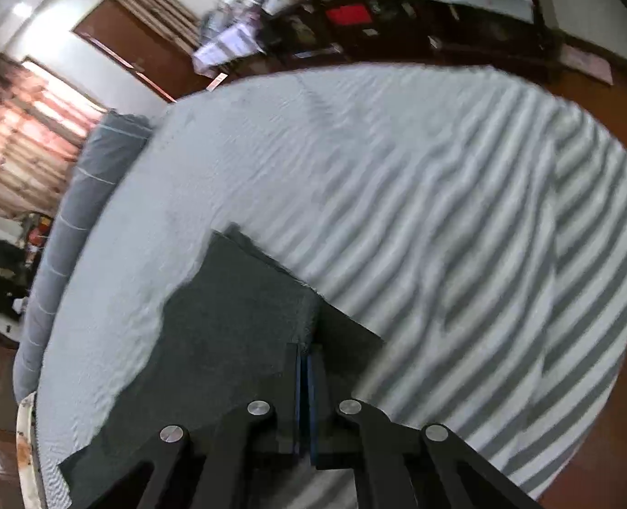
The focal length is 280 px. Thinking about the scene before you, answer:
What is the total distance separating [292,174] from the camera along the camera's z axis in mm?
219

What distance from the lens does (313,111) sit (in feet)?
0.831

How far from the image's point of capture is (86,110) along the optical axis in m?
2.067

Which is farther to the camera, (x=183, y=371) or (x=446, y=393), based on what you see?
(x=183, y=371)

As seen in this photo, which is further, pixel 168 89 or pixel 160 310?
pixel 168 89

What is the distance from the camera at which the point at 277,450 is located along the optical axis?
59mm

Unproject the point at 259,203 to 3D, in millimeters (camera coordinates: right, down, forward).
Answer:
(-44, -41, 224)

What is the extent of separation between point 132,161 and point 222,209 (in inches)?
32.10

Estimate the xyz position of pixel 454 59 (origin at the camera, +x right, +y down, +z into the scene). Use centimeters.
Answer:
(60.6, -85.4, 88.2)

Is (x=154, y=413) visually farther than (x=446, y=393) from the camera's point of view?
Yes

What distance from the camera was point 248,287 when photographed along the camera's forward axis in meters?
0.178

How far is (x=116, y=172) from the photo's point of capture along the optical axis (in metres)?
0.768

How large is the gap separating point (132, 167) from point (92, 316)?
628 millimetres

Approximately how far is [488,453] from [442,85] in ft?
0.793

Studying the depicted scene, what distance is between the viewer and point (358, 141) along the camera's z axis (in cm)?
19.6

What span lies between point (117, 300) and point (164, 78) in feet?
11.315

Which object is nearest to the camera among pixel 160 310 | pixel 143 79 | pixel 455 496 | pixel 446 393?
pixel 455 496

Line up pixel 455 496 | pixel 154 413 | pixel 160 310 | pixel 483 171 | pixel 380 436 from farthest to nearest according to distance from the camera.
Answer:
pixel 160 310 > pixel 154 413 > pixel 483 171 > pixel 380 436 > pixel 455 496

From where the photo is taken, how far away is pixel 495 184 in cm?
12.5

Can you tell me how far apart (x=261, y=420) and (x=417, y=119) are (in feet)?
0.657

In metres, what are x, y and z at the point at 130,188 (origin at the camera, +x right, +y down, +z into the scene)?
(-0.467, -0.180, 0.605)

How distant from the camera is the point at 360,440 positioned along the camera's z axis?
6.1cm

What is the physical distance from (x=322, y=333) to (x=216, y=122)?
0.418m
